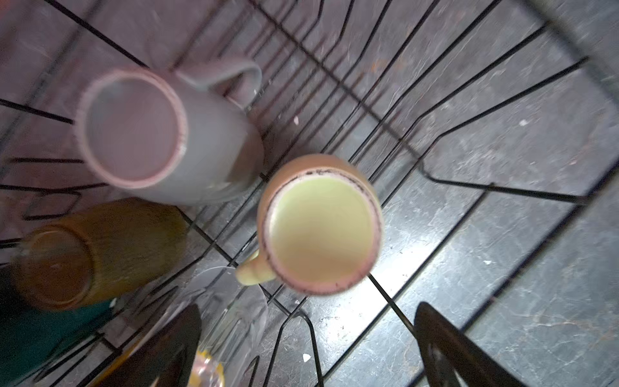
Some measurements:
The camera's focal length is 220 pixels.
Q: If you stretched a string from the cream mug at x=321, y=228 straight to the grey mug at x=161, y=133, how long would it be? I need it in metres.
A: Roughly 0.087 m.
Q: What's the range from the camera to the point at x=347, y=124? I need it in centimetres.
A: Roughly 22.7 cm.
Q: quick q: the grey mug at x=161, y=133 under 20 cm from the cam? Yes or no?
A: Yes.
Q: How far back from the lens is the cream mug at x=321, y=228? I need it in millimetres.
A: Roughly 102 mm.
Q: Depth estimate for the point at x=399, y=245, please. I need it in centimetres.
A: Roughly 23.3 cm.
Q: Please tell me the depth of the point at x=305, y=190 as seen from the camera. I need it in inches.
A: Roughly 4.0 in.
